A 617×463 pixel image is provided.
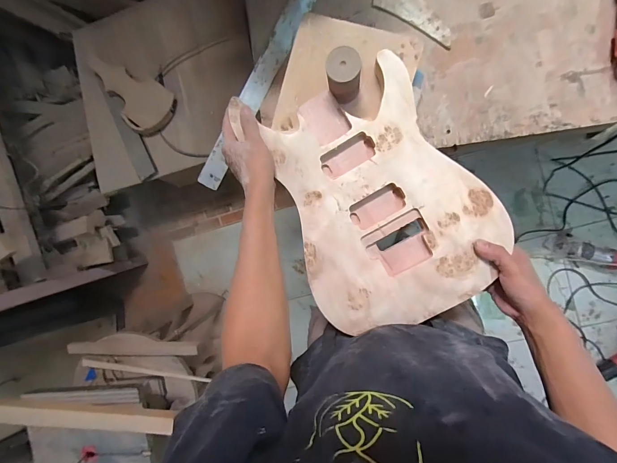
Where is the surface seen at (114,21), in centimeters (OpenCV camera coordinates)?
(-68.4, -73.9, 111.5)

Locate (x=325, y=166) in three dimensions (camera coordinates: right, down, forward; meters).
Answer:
(0.027, -0.102, 0.497)

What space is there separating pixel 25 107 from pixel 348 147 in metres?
1.43

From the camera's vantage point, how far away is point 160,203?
1473mm

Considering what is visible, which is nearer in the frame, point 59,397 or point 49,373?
point 59,397

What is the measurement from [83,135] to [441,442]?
1.52 meters

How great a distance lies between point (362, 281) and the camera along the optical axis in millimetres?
478

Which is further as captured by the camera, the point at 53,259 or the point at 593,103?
the point at 53,259

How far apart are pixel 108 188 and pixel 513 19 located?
4.006 feet

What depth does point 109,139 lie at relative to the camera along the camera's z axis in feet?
3.59

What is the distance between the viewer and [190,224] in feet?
4.73

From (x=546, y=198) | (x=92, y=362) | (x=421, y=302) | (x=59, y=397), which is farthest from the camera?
(x=546, y=198)

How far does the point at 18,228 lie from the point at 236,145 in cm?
93.6

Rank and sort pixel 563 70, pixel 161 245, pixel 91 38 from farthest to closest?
pixel 161 245 > pixel 91 38 > pixel 563 70

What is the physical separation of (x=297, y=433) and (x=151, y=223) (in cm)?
146.4

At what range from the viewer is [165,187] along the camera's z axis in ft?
4.70

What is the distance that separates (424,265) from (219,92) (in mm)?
943

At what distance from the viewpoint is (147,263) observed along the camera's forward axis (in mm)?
1549

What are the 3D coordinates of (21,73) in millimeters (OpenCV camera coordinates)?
(-1203, -662, 1327)

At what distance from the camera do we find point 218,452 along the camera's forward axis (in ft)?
0.78

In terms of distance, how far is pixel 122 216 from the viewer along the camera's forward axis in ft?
4.60

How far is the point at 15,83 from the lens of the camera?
130.7cm

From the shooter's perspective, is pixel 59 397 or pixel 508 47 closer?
pixel 508 47
